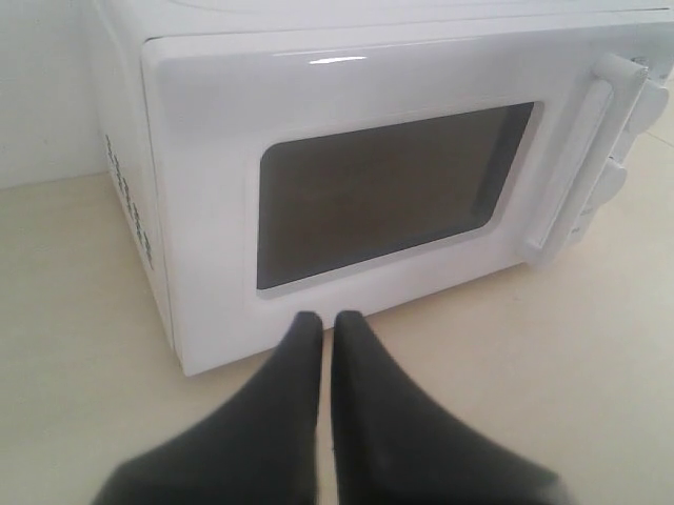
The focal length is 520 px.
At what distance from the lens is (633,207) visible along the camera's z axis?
26.09 inches

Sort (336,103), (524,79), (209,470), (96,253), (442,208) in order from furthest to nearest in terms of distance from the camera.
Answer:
(96,253)
(442,208)
(524,79)
(336,103)
(209,470)

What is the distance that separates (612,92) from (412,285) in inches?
8.54

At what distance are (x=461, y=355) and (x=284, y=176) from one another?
0.776 ft

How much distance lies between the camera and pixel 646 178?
0.729m

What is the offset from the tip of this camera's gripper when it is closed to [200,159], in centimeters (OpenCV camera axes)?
(-7.5, -7.0, 16.3)

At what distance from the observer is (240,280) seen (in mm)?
351

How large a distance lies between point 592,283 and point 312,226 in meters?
0.337

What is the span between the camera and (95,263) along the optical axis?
0.496 metres

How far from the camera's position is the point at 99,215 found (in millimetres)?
554

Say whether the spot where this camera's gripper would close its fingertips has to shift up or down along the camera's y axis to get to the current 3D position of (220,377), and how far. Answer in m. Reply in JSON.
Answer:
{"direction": "down", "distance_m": 0.083}

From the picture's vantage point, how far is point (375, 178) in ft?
1.190

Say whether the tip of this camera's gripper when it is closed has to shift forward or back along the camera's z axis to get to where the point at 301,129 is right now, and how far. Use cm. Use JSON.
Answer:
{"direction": "forward", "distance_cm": 17.9}

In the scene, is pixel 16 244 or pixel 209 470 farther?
pixel 16 244

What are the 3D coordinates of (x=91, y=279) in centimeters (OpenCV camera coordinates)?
(-22.4, 4.6, 47.9)

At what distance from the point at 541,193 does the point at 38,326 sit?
1.461 feet

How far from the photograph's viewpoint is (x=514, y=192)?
0.450 metres

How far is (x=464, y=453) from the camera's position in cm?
6.1

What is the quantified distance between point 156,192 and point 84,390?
0.606 ft

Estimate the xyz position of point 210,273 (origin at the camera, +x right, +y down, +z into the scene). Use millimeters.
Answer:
(-81, 28, 335)

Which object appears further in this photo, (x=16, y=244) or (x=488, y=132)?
(x=16, y=244)

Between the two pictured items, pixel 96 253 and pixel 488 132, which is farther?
pixel 96 253

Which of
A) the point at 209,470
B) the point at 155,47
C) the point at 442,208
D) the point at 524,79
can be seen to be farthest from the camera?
the point at 442,208

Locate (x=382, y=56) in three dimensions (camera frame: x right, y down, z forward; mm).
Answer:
(27, -98, 294)

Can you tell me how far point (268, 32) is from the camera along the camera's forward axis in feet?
0.939

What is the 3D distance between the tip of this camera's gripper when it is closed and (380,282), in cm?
31.8

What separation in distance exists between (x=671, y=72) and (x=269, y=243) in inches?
14.43
